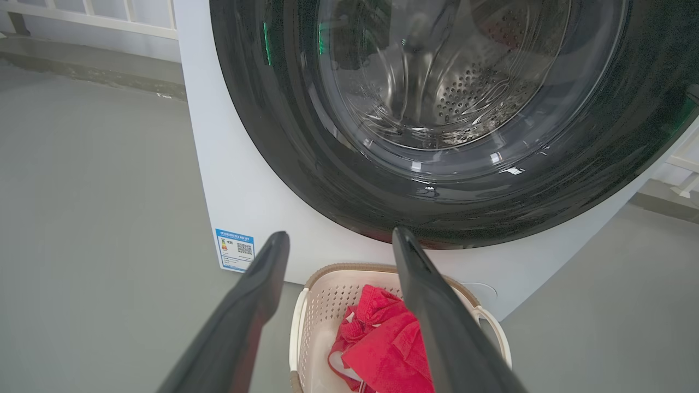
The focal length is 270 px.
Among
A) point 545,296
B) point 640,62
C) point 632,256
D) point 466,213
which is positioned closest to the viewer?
point 640,62

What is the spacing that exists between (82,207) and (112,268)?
0.184 m

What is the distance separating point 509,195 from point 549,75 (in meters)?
0.129

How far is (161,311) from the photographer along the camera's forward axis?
16.60 inches

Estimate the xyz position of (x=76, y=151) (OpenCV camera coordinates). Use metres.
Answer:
(-0.668, -0.097, 0.622)

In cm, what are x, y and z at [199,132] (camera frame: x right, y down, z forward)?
(-17.5, -6.9, 30.9)

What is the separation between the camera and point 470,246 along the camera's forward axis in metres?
0.340

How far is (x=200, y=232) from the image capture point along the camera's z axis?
0.546 metres

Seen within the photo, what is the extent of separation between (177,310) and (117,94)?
78.4 cm

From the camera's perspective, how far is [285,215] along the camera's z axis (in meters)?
0.382

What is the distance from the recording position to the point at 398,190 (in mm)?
319

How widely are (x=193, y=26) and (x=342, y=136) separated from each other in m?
0.177

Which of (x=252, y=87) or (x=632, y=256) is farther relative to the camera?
(x=632, y=256)

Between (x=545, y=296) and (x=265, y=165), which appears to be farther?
(x=545, y=296)

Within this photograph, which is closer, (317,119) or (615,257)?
(317,119)

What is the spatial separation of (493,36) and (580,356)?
1.958 feet

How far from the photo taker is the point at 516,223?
0.313 m

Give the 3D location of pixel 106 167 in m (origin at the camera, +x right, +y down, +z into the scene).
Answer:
(-0.581, -0.057, 0.618)

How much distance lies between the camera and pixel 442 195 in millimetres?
318

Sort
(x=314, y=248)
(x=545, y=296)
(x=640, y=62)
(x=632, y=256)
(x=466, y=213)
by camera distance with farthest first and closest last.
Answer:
1. (x=632, y=256)
2. (x=545, y=296)
3. (x=314, y=248)
4. (x=466, y=213)
5. (x=640, y=62)

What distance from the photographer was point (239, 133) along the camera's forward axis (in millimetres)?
303

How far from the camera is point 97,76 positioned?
80.6 cm

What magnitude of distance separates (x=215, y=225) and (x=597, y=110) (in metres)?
0.490
